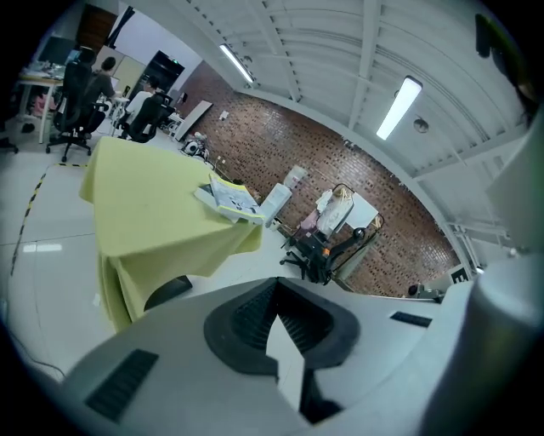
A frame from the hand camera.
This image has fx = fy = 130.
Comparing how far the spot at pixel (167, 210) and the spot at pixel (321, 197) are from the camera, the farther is the spot at pixel (321, 197).
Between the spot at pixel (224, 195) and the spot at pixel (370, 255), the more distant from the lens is the spot at pixel (370, 255).
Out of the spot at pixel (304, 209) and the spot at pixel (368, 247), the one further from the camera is the spot at pixel (304, 209).
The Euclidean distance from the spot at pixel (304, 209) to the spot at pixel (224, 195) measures 2.3 m.
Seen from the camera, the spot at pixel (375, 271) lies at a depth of 2.2 m.
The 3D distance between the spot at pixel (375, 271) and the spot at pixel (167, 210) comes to 3.3 m.
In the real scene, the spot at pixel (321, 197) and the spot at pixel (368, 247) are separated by 1.2 m, point to point.
